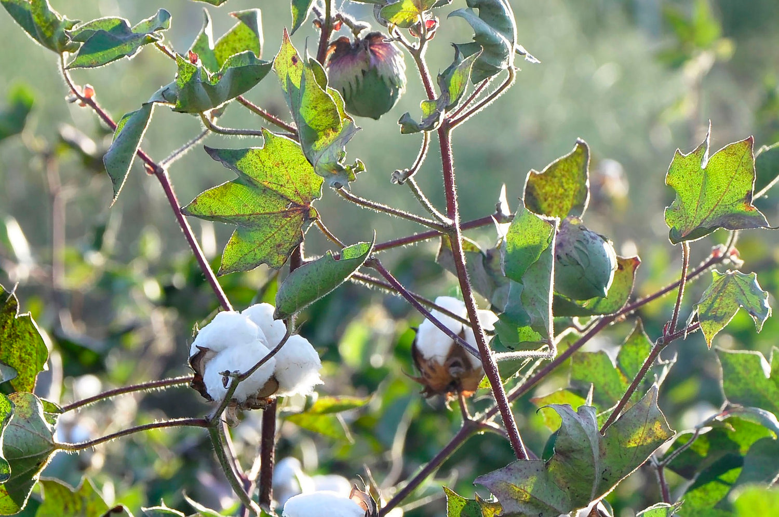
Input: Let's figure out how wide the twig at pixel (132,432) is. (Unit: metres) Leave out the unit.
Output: 0.003
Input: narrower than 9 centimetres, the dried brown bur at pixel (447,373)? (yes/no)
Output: yes
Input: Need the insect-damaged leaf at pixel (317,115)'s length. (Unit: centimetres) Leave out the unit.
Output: 7.5
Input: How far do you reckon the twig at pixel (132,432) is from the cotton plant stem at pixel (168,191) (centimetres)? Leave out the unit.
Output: 14.0
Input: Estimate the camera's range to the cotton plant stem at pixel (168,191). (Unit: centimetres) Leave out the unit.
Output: 63.5
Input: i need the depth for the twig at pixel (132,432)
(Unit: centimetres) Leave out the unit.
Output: 56.3
